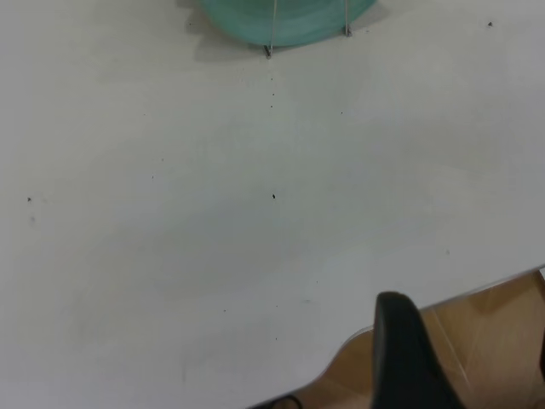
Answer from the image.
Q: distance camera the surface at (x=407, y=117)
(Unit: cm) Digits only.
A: 49.4
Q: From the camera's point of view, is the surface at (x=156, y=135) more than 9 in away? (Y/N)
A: Y
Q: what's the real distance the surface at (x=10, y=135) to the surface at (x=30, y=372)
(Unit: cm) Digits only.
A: 22.3
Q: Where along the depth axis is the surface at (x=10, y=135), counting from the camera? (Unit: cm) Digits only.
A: 49.9
